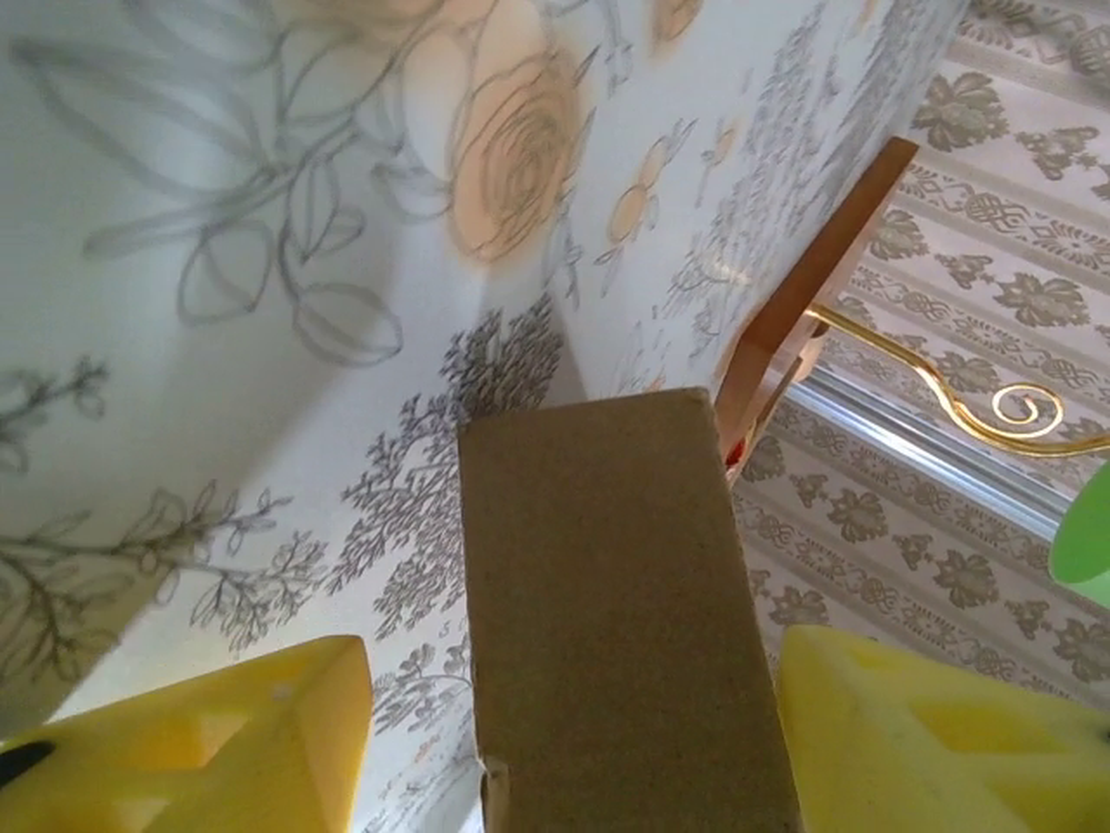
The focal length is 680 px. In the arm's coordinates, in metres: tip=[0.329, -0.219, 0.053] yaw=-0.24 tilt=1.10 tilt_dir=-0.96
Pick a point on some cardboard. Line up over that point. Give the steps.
Cardboard: pixel (626, 715)
Spot straight below the gripper: (573, 664)
Error right in the picture ≈ -0.001 m
Error up in the picture ≈ 0.002 m
Picture right, in the arm's axes = (cos(yaw), sin(yaw)) = (cos(-0.24), sin(-0.24)) = (0.971, -0.238)
Picture up, in the arm's axes = (-sin(yaw), cos(yaw)) = (0.238, 0.971)
Move = error right × picture right + error up × picture up = -0.001 × (0.971, -0.238) + 0.002 × (0.238, 0.971) = (0.000, 0.002) m
Goal = tip + move = (0.329, -0.219) + (0.000, 0.002) = (0.329, -0.217) m
Distance to move = √(0.000² + 0.002²) = 0.002 m
Lined up already (within 0.02 m)? 0.002 < 0.02, so yes
